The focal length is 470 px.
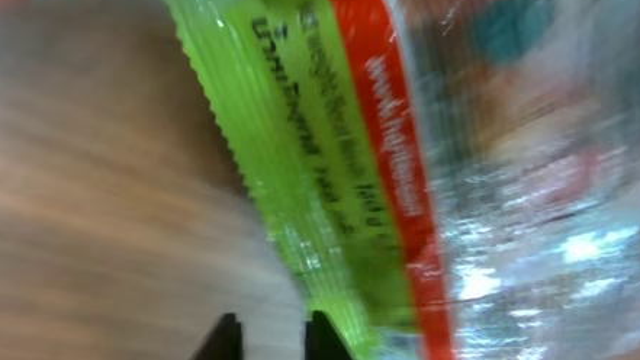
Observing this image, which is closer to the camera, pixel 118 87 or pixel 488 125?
pixel 118 87

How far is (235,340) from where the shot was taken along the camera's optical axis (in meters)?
0.080

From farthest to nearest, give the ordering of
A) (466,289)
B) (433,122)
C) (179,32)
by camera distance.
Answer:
(466,289), (433,122), (179,32)

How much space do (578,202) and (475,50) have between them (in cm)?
6.1

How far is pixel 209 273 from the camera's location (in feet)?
0.375

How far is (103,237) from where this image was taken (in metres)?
0.099

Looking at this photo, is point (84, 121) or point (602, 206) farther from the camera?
point (602, 206)

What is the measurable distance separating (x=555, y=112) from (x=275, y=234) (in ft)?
0.239

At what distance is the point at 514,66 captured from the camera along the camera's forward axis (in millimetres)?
106

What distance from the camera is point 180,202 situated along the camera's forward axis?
0.101m

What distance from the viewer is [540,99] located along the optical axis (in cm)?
11.4

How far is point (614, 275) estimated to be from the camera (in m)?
0.159

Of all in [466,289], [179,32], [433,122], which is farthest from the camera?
[466,289]

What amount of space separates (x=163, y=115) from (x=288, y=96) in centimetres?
2.5

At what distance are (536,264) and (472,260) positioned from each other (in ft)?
0.088

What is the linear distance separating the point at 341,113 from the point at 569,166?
7.0cm

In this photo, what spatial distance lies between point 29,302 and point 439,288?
9.7cm

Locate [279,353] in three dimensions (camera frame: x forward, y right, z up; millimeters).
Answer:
(139, -12, -51)

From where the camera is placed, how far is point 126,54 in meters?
0.082

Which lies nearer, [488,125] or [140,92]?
[140,92]

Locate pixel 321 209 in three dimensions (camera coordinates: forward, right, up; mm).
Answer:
(102, 0, -6)

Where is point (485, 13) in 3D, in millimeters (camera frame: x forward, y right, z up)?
(97, 33, 33)

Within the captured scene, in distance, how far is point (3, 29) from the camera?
0.073 metres
